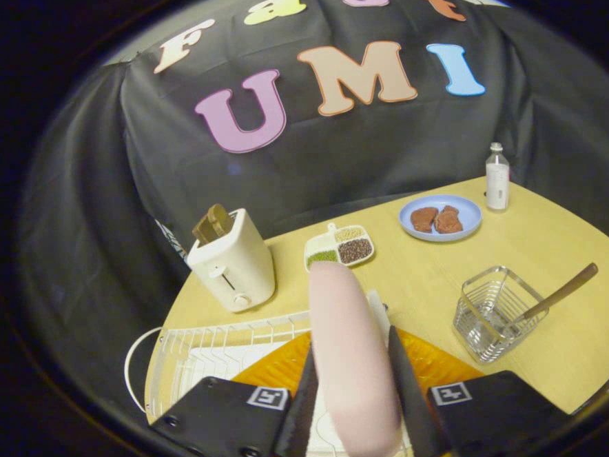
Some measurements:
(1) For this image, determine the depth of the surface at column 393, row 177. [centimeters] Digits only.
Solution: 77.3
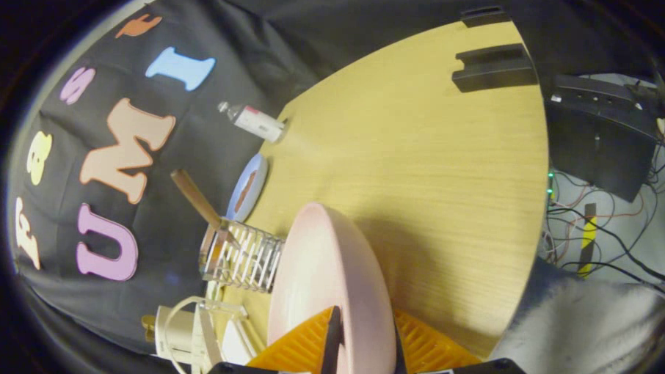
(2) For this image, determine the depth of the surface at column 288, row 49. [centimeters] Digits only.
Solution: 90.0
